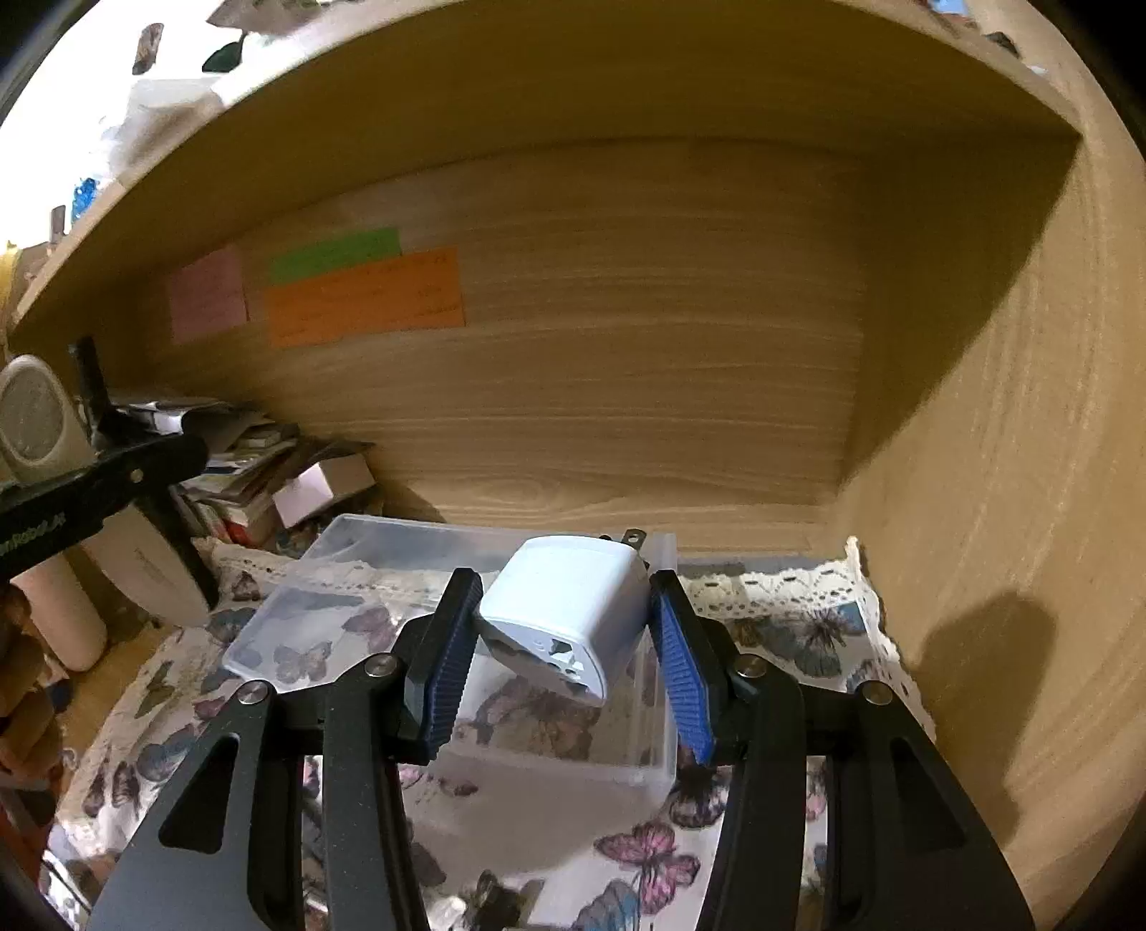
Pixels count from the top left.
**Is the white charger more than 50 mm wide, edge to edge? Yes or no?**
No.

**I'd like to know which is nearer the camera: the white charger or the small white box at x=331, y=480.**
The white charger.

